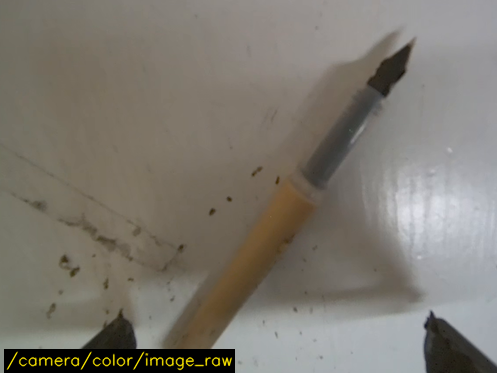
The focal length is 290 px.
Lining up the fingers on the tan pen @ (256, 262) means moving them 0.6 cm to the left and 2.7 cm up.
